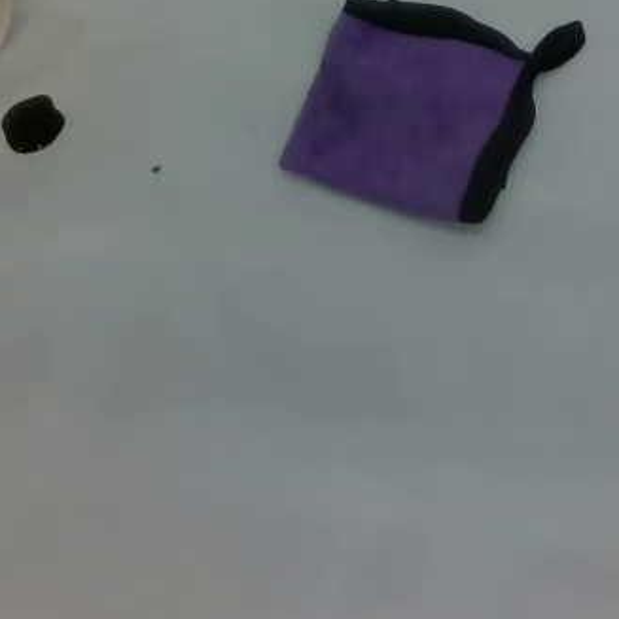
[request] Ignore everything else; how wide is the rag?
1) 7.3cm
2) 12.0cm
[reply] 2
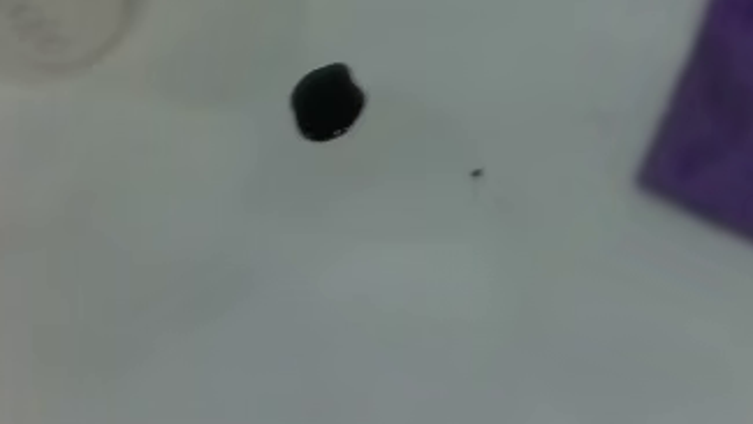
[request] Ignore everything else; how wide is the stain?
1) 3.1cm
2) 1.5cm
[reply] 1
